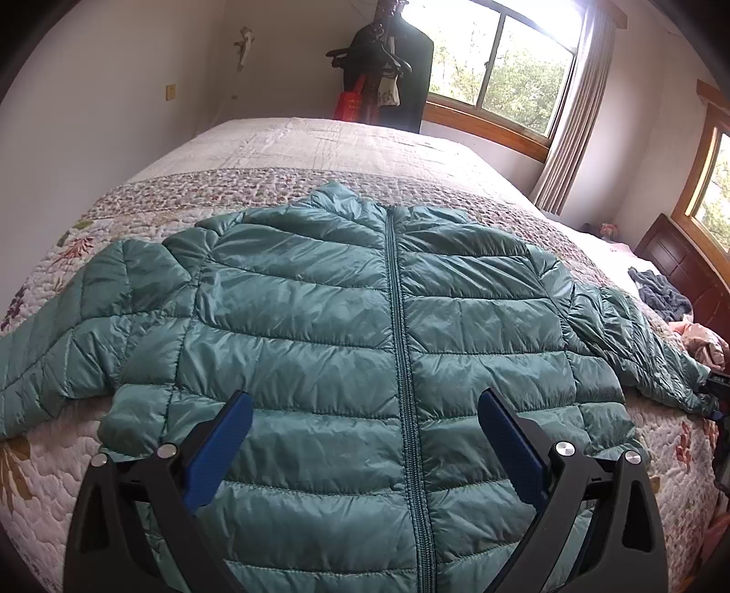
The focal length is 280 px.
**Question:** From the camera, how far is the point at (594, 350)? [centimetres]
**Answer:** Approximately 21.4 cm.

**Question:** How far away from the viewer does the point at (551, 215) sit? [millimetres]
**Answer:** Approximately 1813 mm.

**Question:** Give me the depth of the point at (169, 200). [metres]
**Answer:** Approximately 0.336 m.

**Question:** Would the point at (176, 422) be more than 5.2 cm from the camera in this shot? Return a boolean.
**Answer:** True

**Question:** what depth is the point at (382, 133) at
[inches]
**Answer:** Approximately 32.0 in.

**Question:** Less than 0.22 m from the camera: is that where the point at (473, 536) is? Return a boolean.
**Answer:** True

